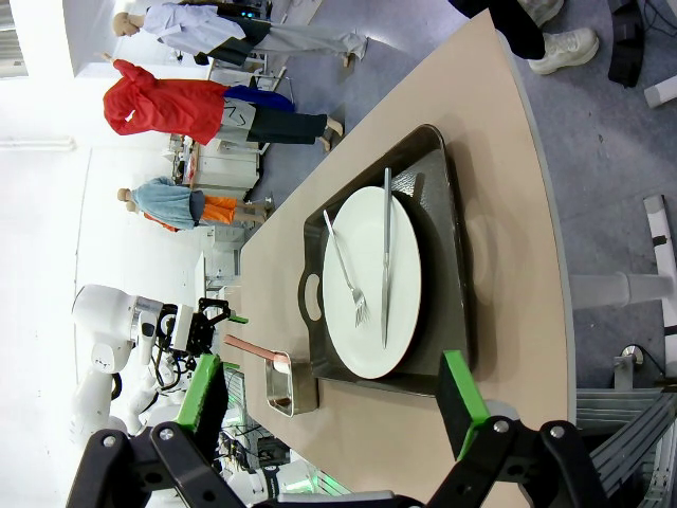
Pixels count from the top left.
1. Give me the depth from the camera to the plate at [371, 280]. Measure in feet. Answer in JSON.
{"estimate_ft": 1.7}
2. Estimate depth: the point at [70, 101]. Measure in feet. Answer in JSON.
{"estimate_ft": 11.8}
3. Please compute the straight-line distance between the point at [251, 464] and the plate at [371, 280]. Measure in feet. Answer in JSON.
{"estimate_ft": 6.6}
